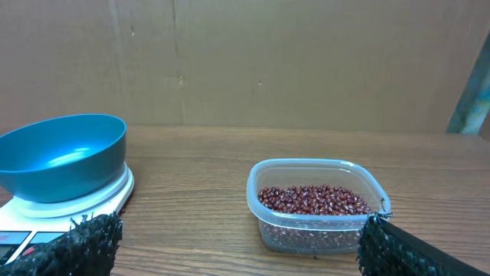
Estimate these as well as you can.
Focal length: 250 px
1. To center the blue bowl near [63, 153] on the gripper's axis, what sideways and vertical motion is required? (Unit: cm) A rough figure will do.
Left: 30 centimeters and down: 12 centimeters.
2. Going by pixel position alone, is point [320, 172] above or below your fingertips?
Above.
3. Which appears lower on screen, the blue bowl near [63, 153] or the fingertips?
The fingertips.
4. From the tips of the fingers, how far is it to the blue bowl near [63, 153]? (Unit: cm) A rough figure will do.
43 centimeters.
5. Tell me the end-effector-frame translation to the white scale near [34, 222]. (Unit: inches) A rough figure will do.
Left: 10 inches, down: 6 inches and forward: 6 inches.
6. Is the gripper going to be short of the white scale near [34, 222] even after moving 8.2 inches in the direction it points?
Nope.
